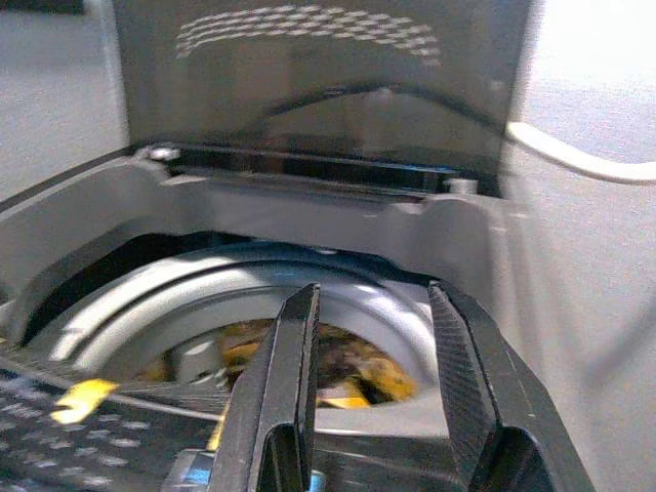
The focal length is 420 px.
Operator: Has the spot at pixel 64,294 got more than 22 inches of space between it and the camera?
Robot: no
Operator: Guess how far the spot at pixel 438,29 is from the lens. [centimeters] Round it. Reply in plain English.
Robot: The camera is separated from the spot at pixel 438,29 by 37 centimeters.
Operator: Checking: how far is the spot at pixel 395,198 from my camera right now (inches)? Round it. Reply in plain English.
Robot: The spot at pixel 395,198 lies at roughly 16 inches from the camera.
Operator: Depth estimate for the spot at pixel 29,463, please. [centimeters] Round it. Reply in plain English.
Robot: The depth of the spot at pixel 29,463 is 16 centimeters.
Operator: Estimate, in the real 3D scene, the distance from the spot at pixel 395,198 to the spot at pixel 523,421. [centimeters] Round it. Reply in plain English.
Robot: Straight-line distance, the spot at pixel 395,198 to the spot at pixel 523,421: 36 centimeters.
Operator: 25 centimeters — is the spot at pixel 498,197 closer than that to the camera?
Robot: no
